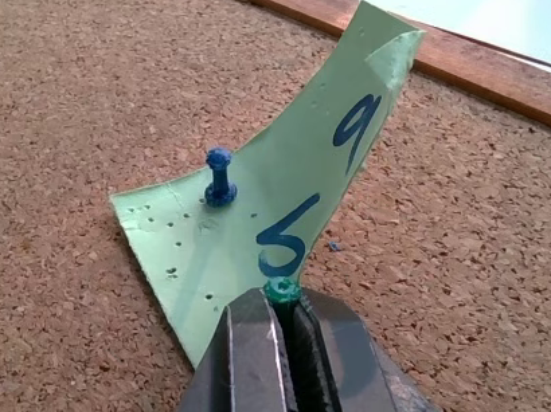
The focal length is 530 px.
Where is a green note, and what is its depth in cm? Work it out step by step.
Location: (202, 254)
Opposite edges: (150, 283), (399, 89)
Apparent size = √((399 − 150)² + (283 − 89)²) = 316 px
True size ≈ 6.2 cm
Depth = focal length × true size / apparent size = 530 × 6.2 / 316 = 10.4 cm
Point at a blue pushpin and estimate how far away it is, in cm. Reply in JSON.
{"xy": [221, 193], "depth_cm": 12.2}
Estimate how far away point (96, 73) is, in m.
0.156
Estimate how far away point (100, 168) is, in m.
0.133
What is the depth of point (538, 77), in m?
0.141
